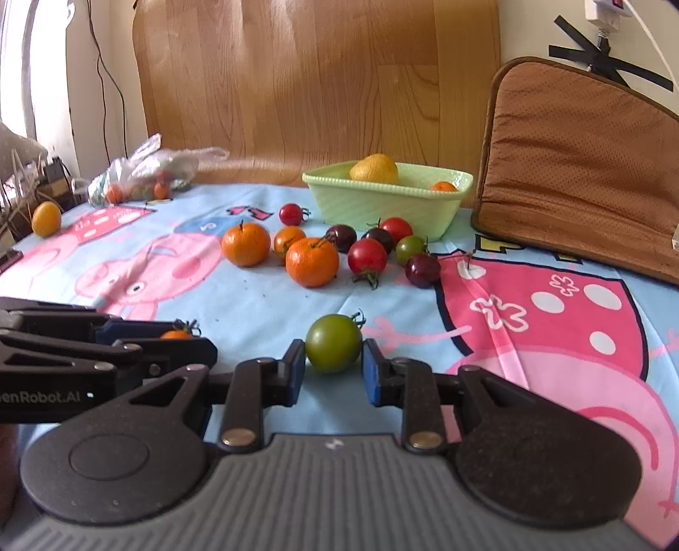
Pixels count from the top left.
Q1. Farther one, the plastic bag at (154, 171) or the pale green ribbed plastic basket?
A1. It's the plastic bag.

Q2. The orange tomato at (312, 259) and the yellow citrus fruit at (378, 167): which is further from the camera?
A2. Farther: the yellow citrus fruit

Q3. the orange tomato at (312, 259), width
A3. 1.5 inches or so.

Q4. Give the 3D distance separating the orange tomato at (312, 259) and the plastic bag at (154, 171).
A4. Roughly 17.4 inches in a straight line.

